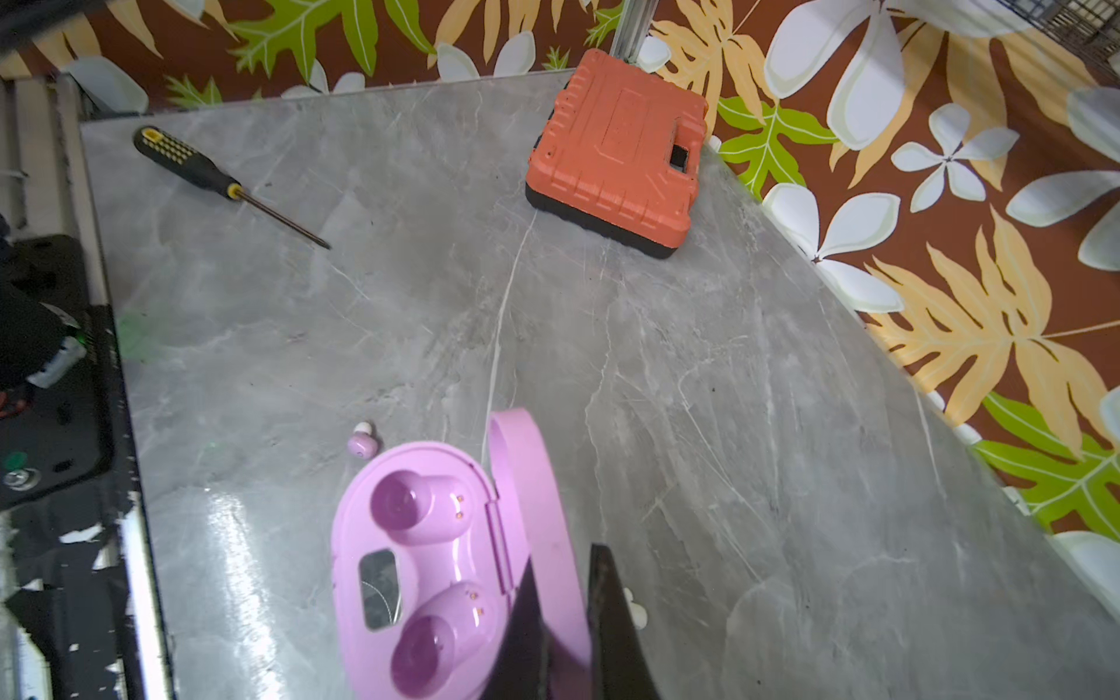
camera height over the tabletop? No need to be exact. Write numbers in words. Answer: Three hundred thirty-three millimetres
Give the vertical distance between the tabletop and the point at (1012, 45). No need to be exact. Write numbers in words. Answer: Two hundred forty millimetres
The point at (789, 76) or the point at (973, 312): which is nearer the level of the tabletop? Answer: The point at (973, 312)
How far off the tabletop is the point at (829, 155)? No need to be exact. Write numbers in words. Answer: Eighty-five millimetres
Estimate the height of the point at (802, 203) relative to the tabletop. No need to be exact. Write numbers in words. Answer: Twenty-four millimetres
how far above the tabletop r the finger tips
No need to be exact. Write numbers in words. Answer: Two hundred twenty-eight millimetres
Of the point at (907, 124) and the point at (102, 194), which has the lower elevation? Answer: The point at (102, 194)
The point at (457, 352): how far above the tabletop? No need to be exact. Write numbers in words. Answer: Zero millimetres
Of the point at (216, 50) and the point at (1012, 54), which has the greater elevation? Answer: The point at (1012, 54)
